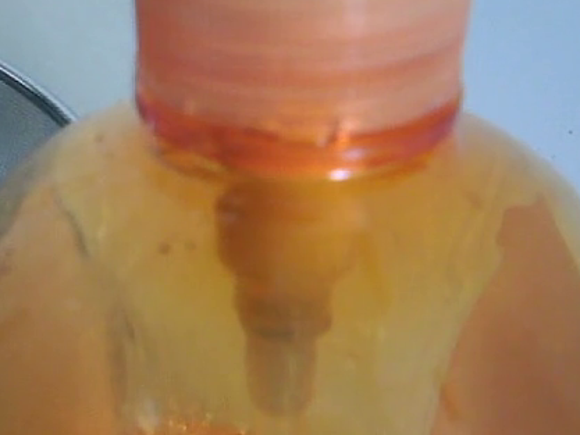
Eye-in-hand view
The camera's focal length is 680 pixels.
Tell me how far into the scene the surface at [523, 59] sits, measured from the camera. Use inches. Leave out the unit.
14.4
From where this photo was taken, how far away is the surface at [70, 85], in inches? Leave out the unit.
14.9
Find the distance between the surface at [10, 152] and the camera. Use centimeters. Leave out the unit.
24.9
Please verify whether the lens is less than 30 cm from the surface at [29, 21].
no
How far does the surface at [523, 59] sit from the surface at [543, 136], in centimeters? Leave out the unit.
4.3
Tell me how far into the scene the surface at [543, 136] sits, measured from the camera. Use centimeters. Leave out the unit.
36.6
